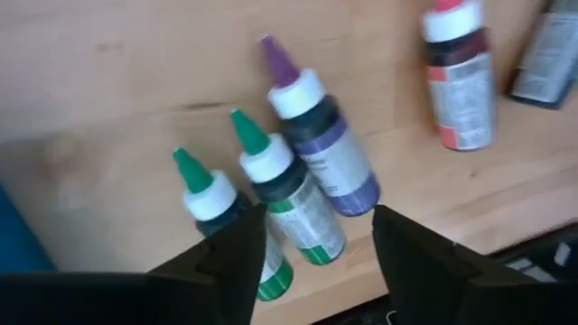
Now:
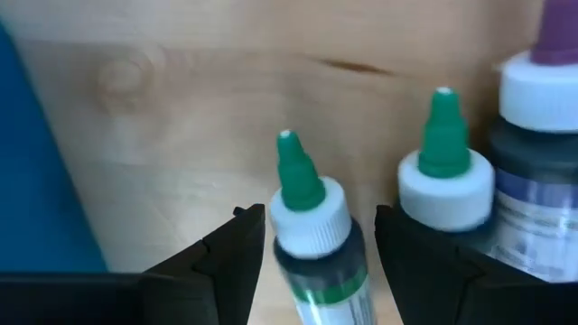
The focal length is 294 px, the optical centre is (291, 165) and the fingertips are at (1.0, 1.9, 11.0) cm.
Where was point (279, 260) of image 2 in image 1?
[196, 227]
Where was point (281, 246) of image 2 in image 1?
[196, 218]
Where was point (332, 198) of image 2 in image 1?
[218, 180]
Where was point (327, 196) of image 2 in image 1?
[215, 179]
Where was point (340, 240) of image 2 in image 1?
[230, 202]
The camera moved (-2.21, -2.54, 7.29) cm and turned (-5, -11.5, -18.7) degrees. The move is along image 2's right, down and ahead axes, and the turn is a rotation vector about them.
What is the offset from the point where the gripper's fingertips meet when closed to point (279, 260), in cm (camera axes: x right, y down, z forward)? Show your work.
In image 1: (196, 227)
Lens distortion: small
Corrected for the turn = (196, 227) rotated by (5, 11.5, 18.7) degrees = (248, 176)
Disparity in y = 176 − 260 = -84 px
Pixels from centre = 176 − 165 = 11 px
Depth = (focal length × move down − pixels from centre × move ahead) ÷ disparity = (294 × (-2.54) − 11 × 7.29) ÷ (-84) = (-746.76 − 80.19) ÷ (-84) = -826.95 ÷ (-84) = 9.8 cm
Right of the camera = (x − centre x) × depth ÷ focal length = (279 − 291) × 9.8 ÷ 294 = -0.4 cm
Down from the camera = (y − centre y) × depth ÷ focal length = (260 − 165) × 9.8 ÷ 294 = 3.2 cm
From the fingertips = (right, down, depth) − fingertips = (-0.4, 3.2, 9.8) − (1.0, 1.9, 11.0) = (-1.4, 1.3, -1.2) cm
Between the fingers? yes
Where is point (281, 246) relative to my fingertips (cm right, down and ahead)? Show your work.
In image 1: (196, 218)
Lens distortion: small
Corrected for the turn = (196, 218) rotated by (5, 11.5, 18.7) degrees = (250, 168)
Disparity in y = 168 − 246 = -78 px
Pixels from centre = 168 − 165 = 3 px
Depth = (focal length × move down − pixels from centre × move ahead) ÷ disparity = (294 × (-2.54) − 3 × 7.29) ÷ (-78) = (-746.76 − 21.87) ÷ (-78) = -768.63 ÷ (-78) = 9.9 cm
Right of the camera = (x − centre x) × depth ÷ focal length = (281 − 291) × 9.9 ÷ 294 = -0.3 cm
Down from the camera = (y − centre y) × depth ÷ focal length = (246 − 165) × 9.9 ÷ 294 = 2.7 cm
From the fingertips = (right, down, depth) − fingertips = (-0.3, 2.7, 9.9) − (1.0, 1.9, 11.0) = (-1.3, 0.8, -1.1) cm
Between the fingers? yes
